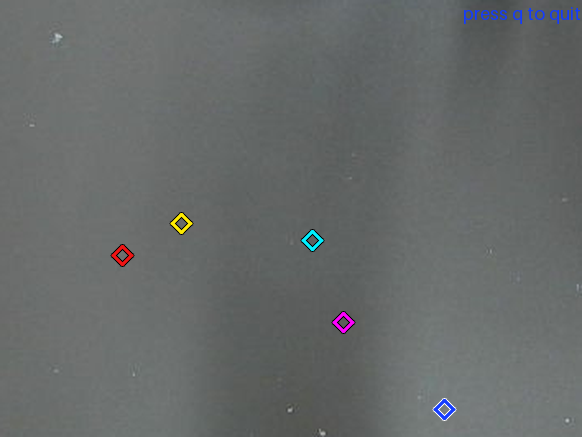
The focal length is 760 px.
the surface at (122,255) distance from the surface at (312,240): 100 millimetres.
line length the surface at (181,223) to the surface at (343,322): 96 millimetres.
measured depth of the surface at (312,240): 385 millimetres.
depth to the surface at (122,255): 399 millimetres.
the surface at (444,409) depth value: 376 millimetres.
